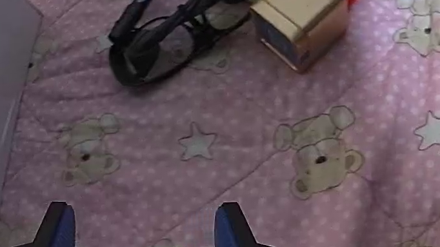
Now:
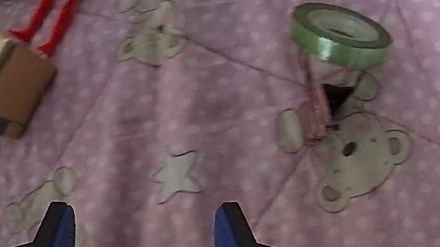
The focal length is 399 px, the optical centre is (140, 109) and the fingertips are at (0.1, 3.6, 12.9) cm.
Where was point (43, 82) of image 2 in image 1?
[336, 36]
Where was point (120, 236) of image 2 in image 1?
[386, 167]
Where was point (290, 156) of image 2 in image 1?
out of view
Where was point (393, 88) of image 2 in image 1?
out of view
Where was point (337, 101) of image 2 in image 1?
out of view
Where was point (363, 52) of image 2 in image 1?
out of view
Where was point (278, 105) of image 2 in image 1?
out of view
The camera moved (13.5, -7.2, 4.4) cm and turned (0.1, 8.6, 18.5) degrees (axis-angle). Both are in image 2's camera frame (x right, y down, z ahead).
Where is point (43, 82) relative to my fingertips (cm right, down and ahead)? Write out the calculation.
Same point in image 1: (336, 36)
Lens distortion: too large to triangulate
Depth ≈ 23.1 cm
Right of the camera ≈ -5.8 cm
Down from the camera ≈ -1.6 cm
Offset = (right, down, depth) - fingertips = (-5.8, -1.6, 23.1) - (0.1, 3.6, 12.9) = (-5.9, -5.2, 10.2) cm
Between the fingers? no
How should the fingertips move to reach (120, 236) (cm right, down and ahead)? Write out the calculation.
Same point in image 1: (386, 167)
Lens distortion: too large to triangulate
Depth ≈ 19.3 cm
Right of the camera ≈ -1.0 cm
Down from the camera ≈ 6.4 cm
Offset = (right, down, depth) - fingertips = (-1.0, 6.4, 19.3) - (0.1, 3.6, 12.9) = (-1.1, 2.8, 6.4) cm
Between the fingers? no
